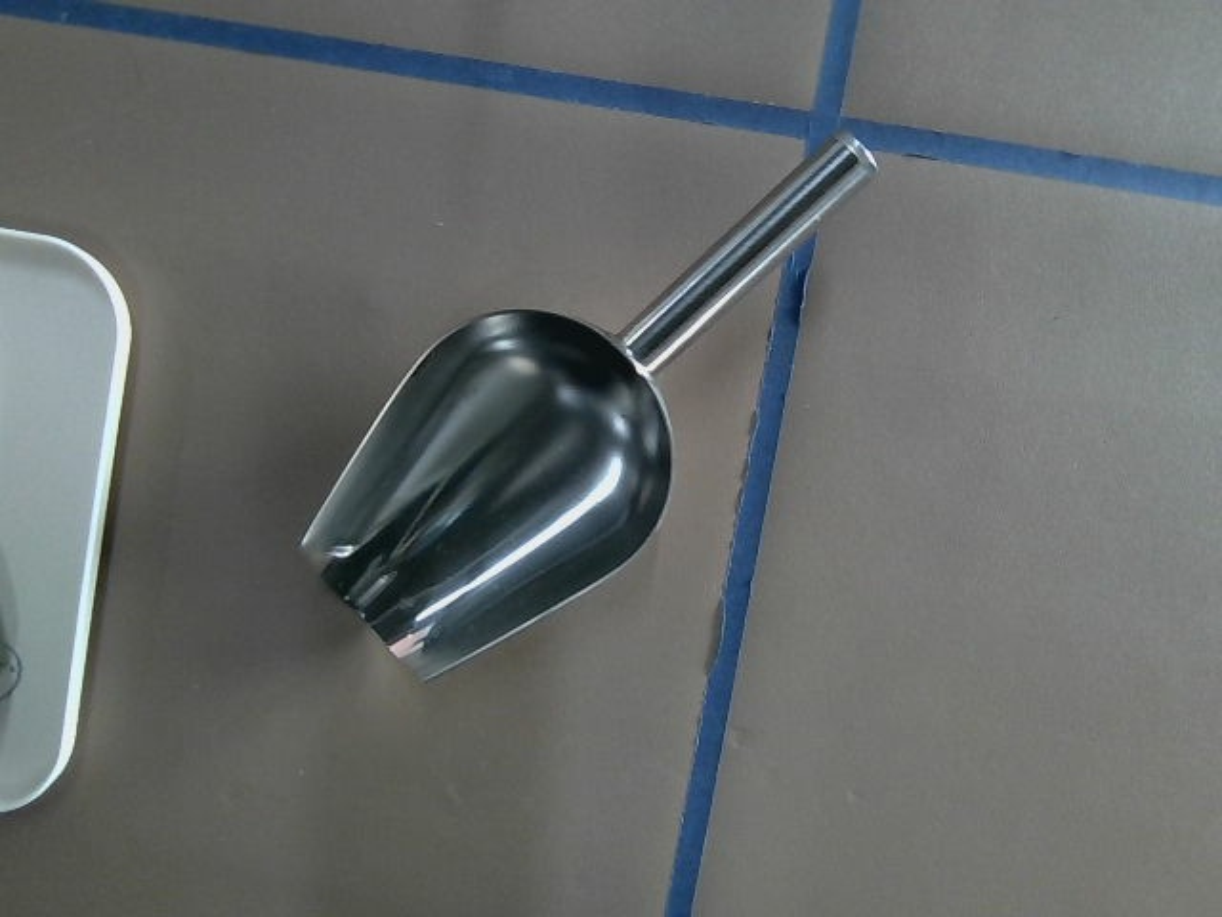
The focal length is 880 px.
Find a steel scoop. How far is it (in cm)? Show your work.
Position in the image: (506, 478)
Opposite edges: (365, 618), (847, 135)
Span in pixels = √((847 − 365)² + (618 − 135)²) = 682 px
True span ≈ 23.5 cm
Depth = focal length × true span / span in pixels = 880 × 23.5 / 682 = 30.3 cm
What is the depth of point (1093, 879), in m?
0.334
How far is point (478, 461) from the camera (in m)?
0.306
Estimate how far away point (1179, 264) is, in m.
0.317
